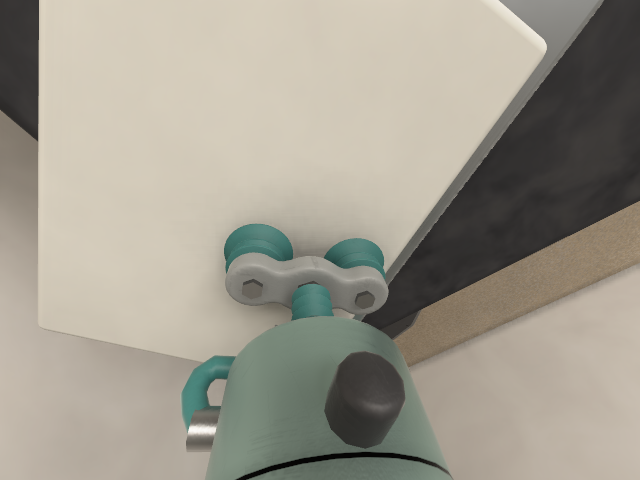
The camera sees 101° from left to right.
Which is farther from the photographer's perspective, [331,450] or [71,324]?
[71,324]

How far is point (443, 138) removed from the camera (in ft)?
0.360

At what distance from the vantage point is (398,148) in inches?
4.34

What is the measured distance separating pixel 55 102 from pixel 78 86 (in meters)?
0.011

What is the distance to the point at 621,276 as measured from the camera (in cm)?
133.5

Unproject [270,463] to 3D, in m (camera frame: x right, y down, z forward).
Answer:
(-0.008, 0.035, 0.042)

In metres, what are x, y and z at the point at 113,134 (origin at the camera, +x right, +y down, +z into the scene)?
(-0.077, -0.039, 0.099)

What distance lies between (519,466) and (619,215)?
1.149 m

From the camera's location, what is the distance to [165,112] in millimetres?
97

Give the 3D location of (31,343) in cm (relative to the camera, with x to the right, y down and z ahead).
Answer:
(-60.0, 21.5, 55.4)

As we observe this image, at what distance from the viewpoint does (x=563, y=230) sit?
0.263m

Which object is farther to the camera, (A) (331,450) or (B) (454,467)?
(B) (454,467)

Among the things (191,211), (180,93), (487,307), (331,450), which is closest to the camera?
(331,450)

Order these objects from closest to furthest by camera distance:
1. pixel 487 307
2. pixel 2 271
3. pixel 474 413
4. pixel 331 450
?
pixel 331 450 → pixel 2 271 → pixel 474 413 → pixel 487 307

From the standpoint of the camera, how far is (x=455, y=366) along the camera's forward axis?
4.804ft

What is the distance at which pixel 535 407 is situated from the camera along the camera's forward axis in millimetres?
1169

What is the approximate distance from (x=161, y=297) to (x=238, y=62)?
115mm

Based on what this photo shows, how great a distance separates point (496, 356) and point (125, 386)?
160.0 centimetres

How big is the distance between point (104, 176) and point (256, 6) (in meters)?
0.084

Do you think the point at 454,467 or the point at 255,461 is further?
the point at 454,467

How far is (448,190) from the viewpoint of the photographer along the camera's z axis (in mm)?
210

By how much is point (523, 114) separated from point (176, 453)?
95.4cm

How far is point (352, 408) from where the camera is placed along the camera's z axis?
0.040 metres
